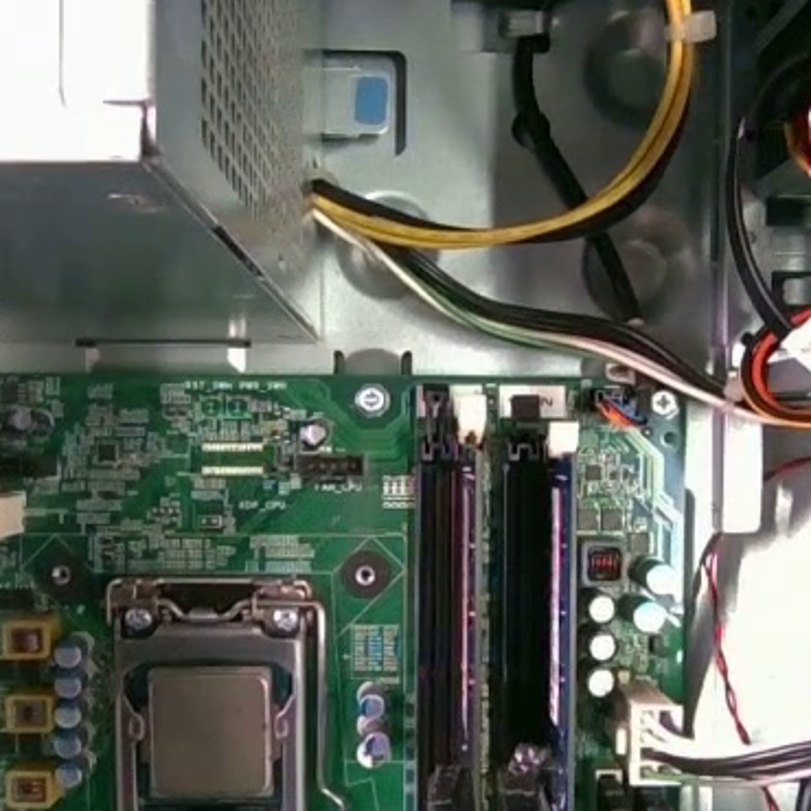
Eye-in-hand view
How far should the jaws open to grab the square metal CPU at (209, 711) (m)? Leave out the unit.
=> 0.030
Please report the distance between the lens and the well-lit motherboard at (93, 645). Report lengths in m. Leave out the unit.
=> 0.214
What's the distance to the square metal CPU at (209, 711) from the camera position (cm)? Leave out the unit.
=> 20.9
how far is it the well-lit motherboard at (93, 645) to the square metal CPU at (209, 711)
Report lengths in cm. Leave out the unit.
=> 3.4
